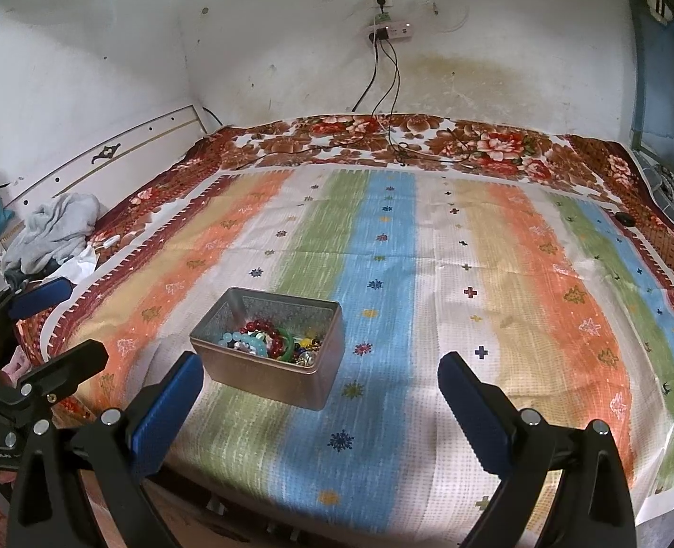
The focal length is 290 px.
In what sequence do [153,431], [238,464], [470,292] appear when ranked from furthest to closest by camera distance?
1. [470,292]
2. [238,464]
3. [153,431]

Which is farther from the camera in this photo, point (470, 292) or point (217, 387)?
point (470, 292)

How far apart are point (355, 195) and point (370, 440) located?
0.535m

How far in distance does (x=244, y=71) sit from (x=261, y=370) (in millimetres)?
1357

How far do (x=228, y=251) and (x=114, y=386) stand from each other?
1.032ft

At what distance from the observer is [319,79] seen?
3.405 feet

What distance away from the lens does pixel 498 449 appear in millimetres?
63

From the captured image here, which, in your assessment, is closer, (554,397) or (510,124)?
(554,397)

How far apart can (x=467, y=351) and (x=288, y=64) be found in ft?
4.185

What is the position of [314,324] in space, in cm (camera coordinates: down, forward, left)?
(5.7, 33.0, 2.5)

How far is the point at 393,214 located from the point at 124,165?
1.023 m

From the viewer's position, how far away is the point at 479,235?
1.619 feet

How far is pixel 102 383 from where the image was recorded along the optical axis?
0.926 ft

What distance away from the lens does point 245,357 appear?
250 millimetres

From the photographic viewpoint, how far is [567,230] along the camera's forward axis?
500 millimetres

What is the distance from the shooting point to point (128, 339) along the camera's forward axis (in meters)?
0.342

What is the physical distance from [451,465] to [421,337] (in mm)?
157

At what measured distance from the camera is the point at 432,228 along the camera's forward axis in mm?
523

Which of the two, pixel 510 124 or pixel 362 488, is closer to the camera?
pixel 362 488

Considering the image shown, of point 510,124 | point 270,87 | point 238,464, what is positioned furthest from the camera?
point 270,87

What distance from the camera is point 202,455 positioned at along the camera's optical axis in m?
0.233

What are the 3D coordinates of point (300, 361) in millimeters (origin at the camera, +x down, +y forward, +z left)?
(100, 321, 41)

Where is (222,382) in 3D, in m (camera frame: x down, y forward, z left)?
(0.124, 0.297, 0.129)
